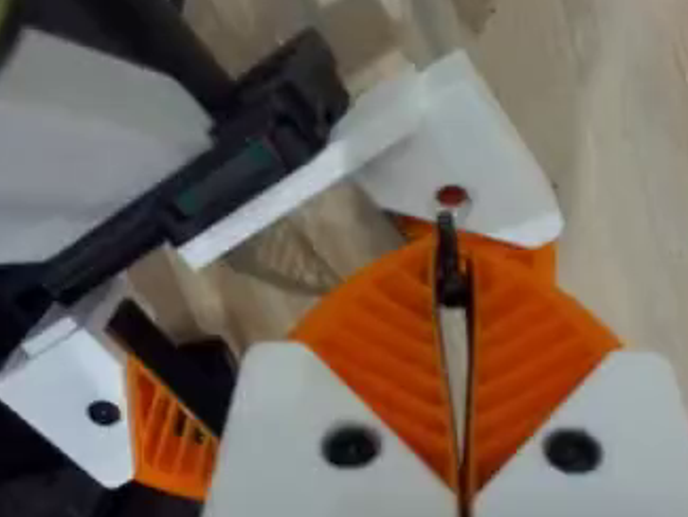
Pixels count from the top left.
| measured distance the surface at (191, 424) to the thin dark screw near (447, 244) | 12.7 centimeters |
| the surface at (365, 354) to the surface at (396, 325) dist | 1.0 centimeters |
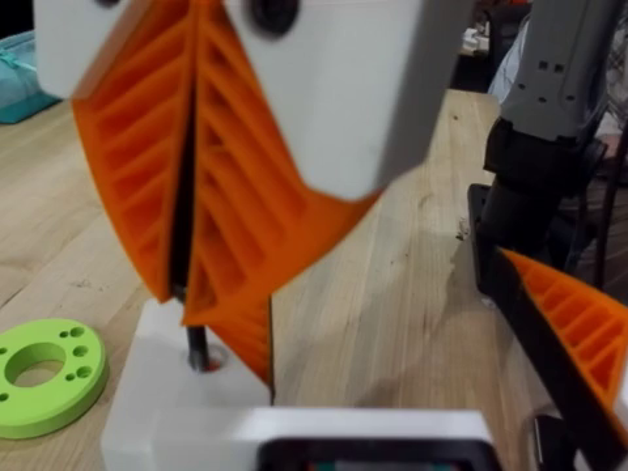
| measured distance the surface at (77, 97) to the surface at (224, 147) | 4.4 centimeters |
| the surface at (537, 334) to the surface at (535, 156) dist | 27.0 centimeters |
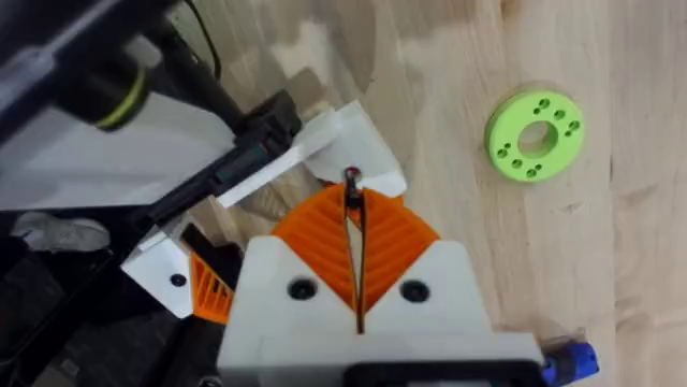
| measured distance the surface at (463, 100) to the surface at (106, 246) | 146.4 centimeters |
| the surface at (551, 82) to the surface at (399, 284) dist | 33.5 centimeters |
